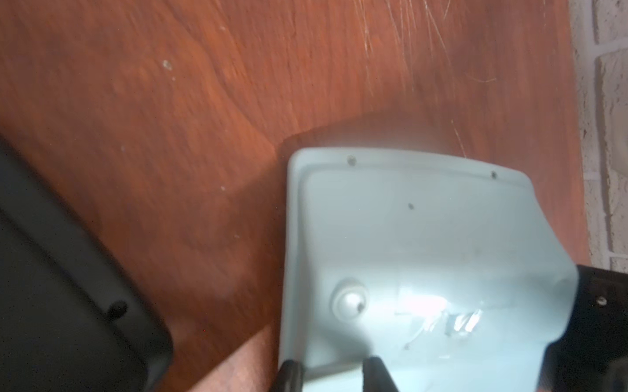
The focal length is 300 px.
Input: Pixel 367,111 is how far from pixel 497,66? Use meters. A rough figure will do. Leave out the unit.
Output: 0.14
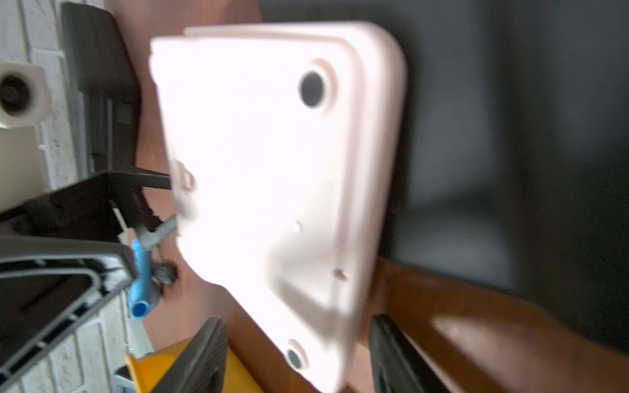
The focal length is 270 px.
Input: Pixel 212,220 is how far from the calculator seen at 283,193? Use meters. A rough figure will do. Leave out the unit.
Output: 0.06
